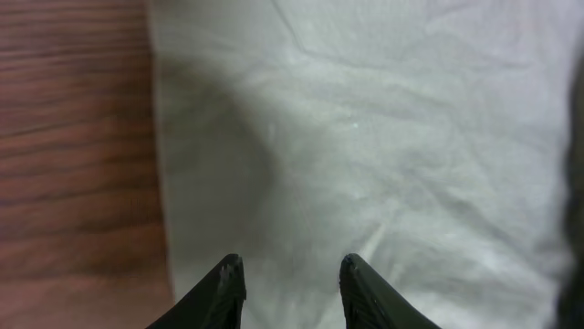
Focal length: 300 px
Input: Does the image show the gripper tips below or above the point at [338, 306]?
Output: In the image, the gripper tips are above the point at [338, 306].
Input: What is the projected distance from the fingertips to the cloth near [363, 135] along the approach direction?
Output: 3.2 inches along the approach axis.
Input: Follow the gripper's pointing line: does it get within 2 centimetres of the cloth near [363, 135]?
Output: No.
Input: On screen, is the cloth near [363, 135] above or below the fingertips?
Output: In the picture, the cloth near [363, 135] is above the fingertips.
